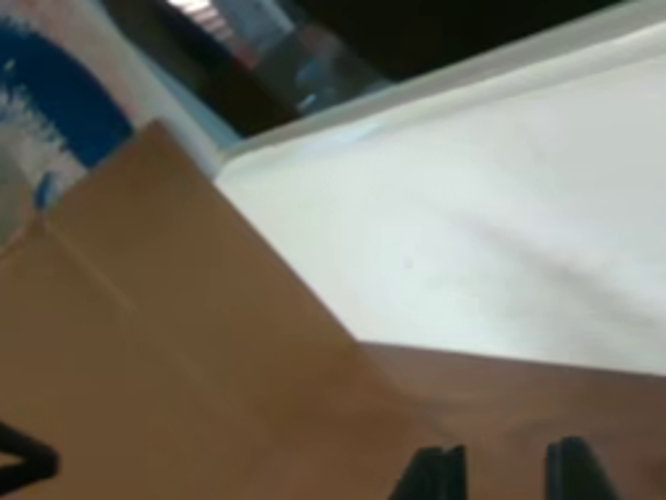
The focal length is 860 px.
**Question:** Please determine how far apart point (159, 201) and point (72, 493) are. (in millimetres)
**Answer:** The actual distance between point (159, 201) and point (72, 493) is close to 415 mm.

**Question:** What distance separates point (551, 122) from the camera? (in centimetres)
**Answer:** The distance from the camera to point (551, 122) is 67.6 cm.

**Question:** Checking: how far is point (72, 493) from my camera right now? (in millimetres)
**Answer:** The distance between the lens and point (72, 493) is 1251 mm.

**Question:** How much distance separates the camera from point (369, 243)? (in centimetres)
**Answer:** From where the picture was taken, point (369, 243) is about 111.1 cm away.

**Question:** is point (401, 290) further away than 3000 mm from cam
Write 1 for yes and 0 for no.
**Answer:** 0

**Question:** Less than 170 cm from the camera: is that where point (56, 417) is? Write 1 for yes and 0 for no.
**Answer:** 1

